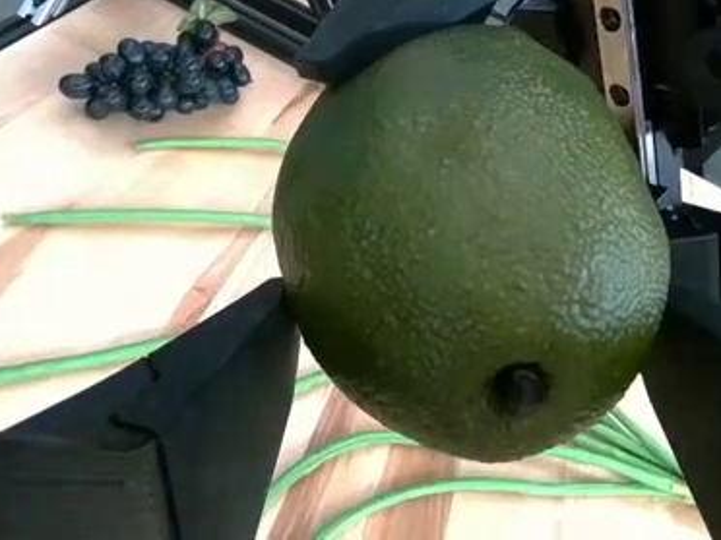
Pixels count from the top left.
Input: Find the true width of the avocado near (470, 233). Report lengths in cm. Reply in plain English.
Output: The avocado near (470, 233) is roughly 5.3 cm across.
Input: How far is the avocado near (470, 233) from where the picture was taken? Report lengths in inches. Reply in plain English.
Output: Seen from the camera, the avocado near (470, 233) lies at a depth of 3.0 in.
